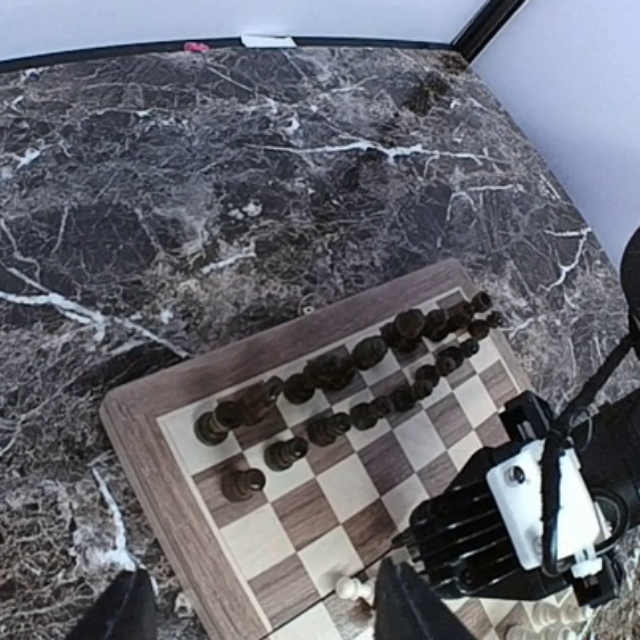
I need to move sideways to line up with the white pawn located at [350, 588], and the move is 4.6 cm right.
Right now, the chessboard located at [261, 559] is 17.2 cm from the gripper tips.
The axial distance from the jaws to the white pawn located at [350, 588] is 10.5 cm.
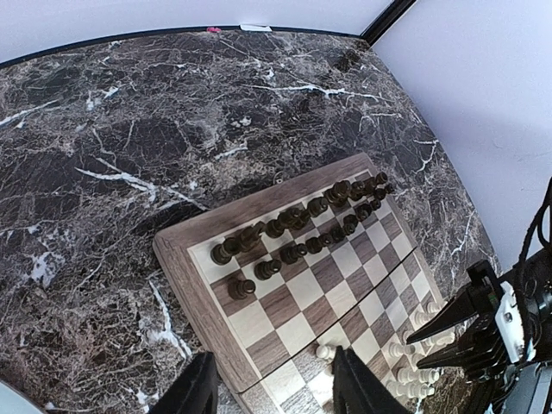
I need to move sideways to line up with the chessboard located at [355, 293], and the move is 8.5 cm right.
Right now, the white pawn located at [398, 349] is 24.5 cm from the gripper tips.
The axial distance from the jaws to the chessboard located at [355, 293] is 16.1 cm.
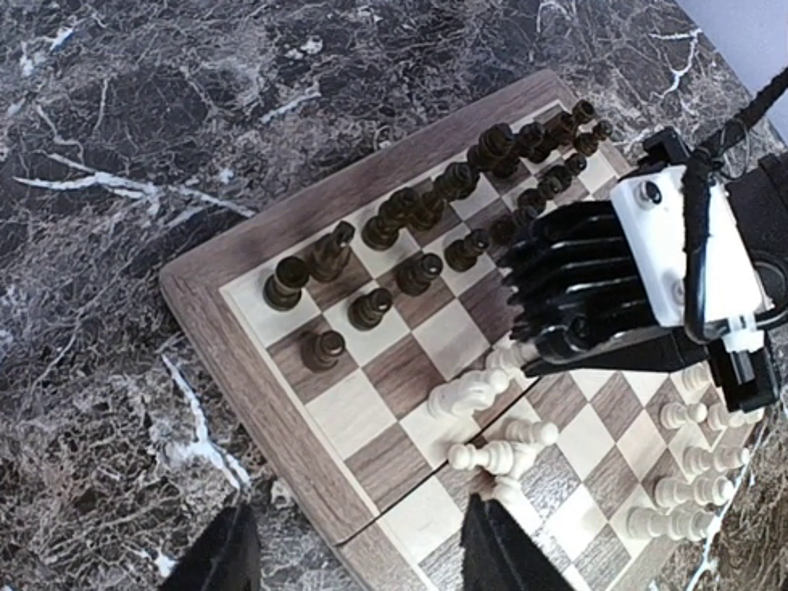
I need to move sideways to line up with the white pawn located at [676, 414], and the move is 18.9 cm right.
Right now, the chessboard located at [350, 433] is 14.0 cm from the gripper tips.
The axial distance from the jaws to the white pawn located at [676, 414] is 14.7 cm.
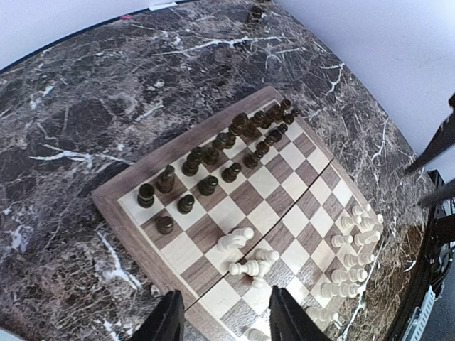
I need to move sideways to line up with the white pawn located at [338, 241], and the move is 14.1 cm right.
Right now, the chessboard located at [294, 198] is 21.0 cm from the gripper tips.
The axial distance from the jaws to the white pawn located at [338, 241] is 15.0 cm.
